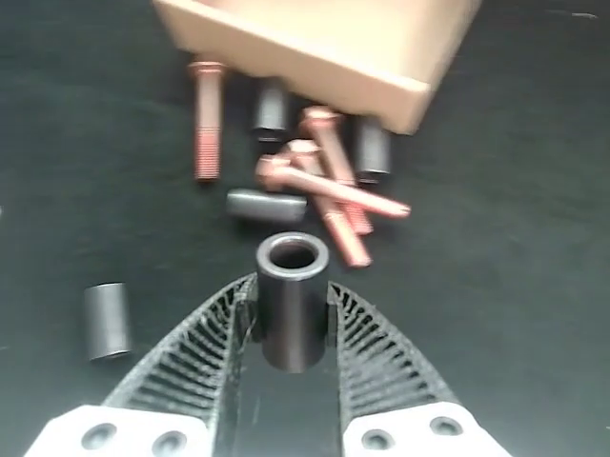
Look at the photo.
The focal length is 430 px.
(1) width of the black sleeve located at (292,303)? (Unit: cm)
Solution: 1.9 cm
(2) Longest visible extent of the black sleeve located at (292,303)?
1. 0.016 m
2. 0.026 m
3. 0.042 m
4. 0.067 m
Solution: 3
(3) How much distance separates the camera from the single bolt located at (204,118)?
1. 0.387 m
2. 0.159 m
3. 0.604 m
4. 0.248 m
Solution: 4
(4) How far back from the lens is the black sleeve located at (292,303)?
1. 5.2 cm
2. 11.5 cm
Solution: 2
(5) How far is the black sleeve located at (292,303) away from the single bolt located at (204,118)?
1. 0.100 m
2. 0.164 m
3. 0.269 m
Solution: 2
